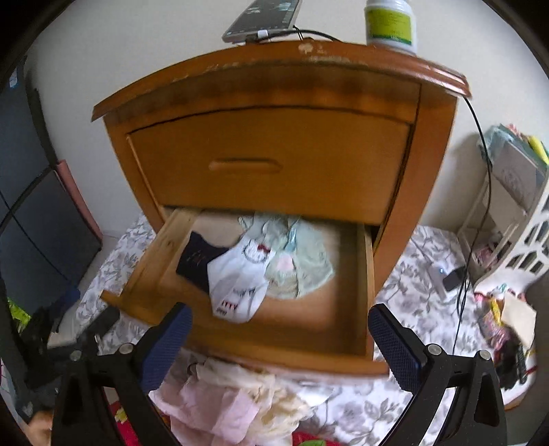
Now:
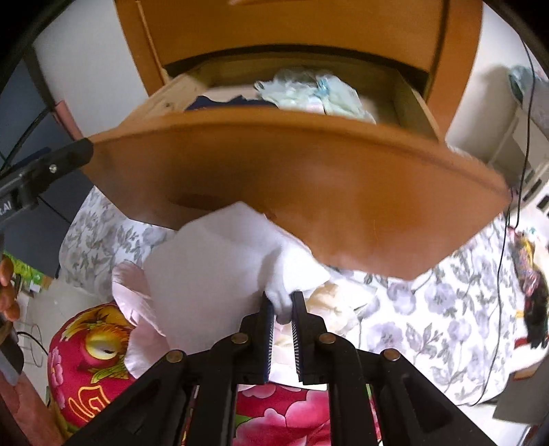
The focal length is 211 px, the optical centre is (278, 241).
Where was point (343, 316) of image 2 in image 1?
[300, 413]
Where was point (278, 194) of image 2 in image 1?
[255, 366]
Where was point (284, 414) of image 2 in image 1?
out of view
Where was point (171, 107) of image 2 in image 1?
[172, 244]
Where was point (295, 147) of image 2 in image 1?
[260, 363]
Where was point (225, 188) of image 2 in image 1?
[225, 359]
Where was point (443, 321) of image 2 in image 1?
[399, 395]
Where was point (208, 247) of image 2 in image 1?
[219, 387]
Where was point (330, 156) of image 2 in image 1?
[276, 367]
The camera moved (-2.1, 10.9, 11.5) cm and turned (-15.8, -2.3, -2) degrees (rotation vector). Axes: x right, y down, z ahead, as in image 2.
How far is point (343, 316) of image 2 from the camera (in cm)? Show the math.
In image 1: (300, 413)
Lens distortion: too large to triangulate
Depth ≈ 17.9 cm
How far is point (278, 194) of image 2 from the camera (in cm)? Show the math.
In image 1: (255, 366)
Lens distortion: too large to triangulate
Depth ≈ 12.7 cm
